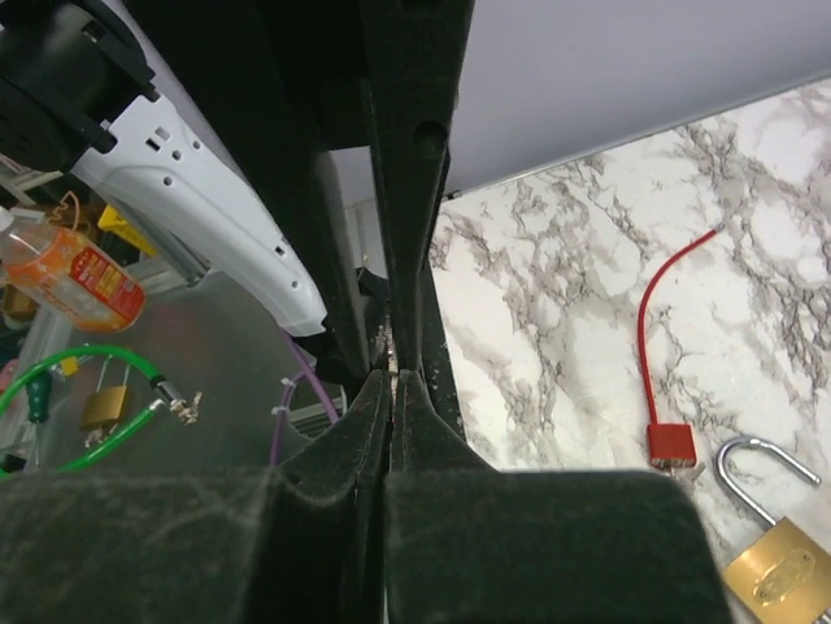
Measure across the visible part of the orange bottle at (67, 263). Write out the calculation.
True size ≈ 10.0 cm
Edge pixels: (41, 304), (85, 238)
Size in the image = √((85 - 41)² + (304 - 238)²) = 79 px
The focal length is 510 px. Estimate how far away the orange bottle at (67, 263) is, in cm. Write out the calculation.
Depth = focal length · true size / size in the image = 510 · 10.0 / 79 = 64.6 cm
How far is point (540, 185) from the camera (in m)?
0.636
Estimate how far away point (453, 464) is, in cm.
8.1
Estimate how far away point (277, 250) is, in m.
0.375
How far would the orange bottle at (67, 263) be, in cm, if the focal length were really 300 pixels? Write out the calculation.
Depth = focal length · true size / size in the image = 300 · 10.0 / 79 = 38.0 cm
